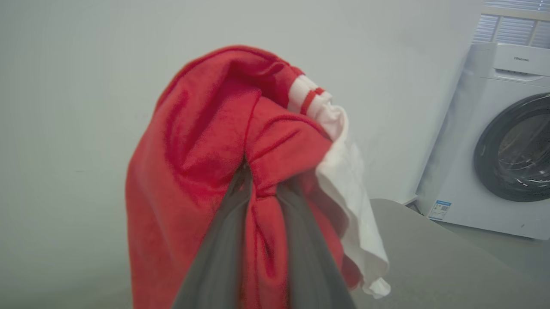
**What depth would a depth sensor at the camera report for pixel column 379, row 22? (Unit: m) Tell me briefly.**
Somewhere near 0.525 m.

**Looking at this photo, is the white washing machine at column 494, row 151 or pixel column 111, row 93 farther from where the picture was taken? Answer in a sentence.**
The white washing machine at column 494, row 151 is deeper.

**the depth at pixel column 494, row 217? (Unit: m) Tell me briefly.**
Looks like 0.856 m.

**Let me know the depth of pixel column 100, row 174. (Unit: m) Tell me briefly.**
Maybe 0.376 m.

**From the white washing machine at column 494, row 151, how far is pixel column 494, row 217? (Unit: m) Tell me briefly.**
Somewhere around 0.332 m.

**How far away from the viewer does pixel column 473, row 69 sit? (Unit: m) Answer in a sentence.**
The camera is 0.713 m from pixel column 473, row 69.

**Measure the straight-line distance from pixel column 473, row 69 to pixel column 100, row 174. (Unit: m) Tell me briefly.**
Straight line: 1.130 m.

